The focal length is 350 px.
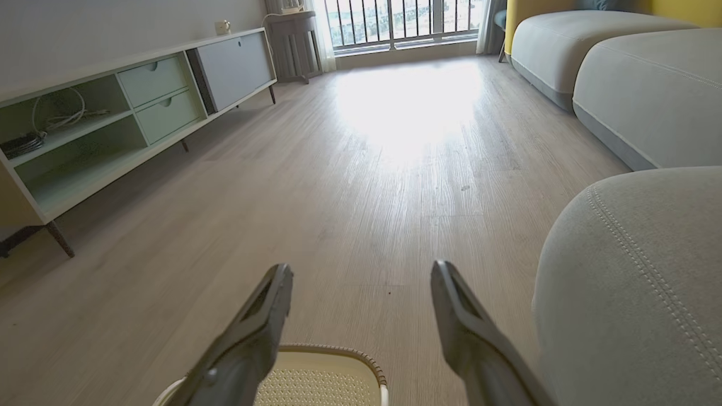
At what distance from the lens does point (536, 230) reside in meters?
0.912

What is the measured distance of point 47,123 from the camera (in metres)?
1.274

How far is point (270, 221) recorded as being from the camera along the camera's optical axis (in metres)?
1.148

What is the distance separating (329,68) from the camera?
11.365 feet

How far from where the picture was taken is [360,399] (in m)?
0.463

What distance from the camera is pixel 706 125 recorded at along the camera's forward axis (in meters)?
0.720

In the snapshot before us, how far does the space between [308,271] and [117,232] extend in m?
0.817

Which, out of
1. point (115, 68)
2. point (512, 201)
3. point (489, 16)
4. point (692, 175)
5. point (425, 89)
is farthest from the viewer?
point (489, 16)

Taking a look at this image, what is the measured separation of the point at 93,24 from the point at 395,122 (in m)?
1.475

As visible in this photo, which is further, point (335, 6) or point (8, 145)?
point (335, 6)

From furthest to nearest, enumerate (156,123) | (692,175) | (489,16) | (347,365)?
(489,16) > (156,123) > (347,365) > (692,175)

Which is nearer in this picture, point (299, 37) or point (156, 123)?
point (156, 123)

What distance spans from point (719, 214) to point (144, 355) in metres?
0.951

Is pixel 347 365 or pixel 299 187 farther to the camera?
pixel 299 187

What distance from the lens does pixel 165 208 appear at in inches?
53.31

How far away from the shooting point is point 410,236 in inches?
37.93

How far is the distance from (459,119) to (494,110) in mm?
195

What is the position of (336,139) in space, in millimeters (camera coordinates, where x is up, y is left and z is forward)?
(314, 121, 1753)

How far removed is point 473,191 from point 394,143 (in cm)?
55.7

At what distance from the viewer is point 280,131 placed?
6.552 feet

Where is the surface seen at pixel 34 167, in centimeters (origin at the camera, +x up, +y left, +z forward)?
(13.9, 126.0, 130.5)

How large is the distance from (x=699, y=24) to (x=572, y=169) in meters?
0.893

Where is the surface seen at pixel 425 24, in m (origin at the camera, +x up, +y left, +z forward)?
(1.711, -0.620, 3.399)
